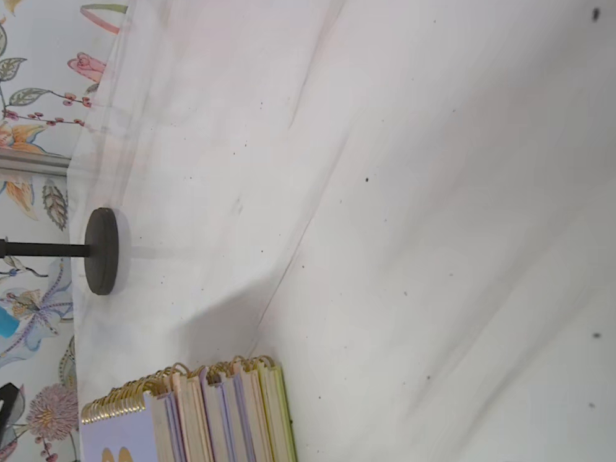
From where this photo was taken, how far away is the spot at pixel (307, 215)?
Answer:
242 mm
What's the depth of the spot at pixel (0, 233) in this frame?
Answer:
756 mm
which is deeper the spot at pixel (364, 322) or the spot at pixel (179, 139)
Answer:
The spot at pixel (179, 139)
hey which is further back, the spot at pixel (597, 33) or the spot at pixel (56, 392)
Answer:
The spot at pixel (56, 392)
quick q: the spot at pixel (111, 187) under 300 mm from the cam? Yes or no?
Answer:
No
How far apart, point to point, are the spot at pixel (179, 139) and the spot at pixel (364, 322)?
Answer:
265 mm
